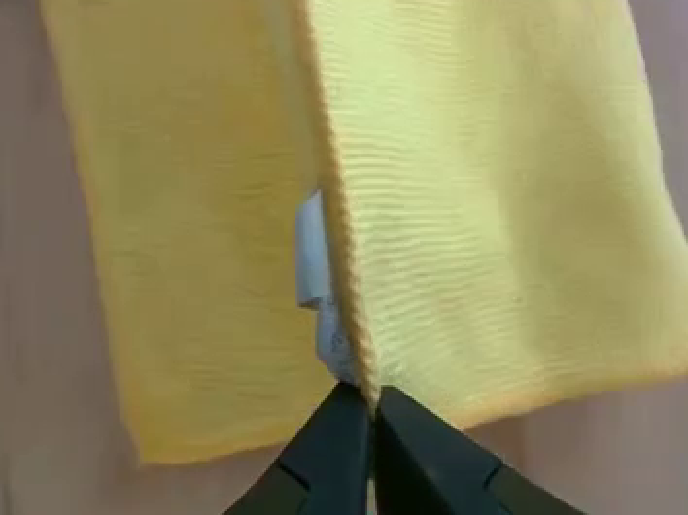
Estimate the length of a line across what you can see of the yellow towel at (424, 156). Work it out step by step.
Actual size ≈ 15.0 cm
Edge pixels: (91, 222), (650, 112)
Size in the image = √((650 - 91)² + (222 - 112)²) = 570 px
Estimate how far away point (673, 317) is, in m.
0.149
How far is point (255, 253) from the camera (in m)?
0.171
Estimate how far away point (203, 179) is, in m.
0.173
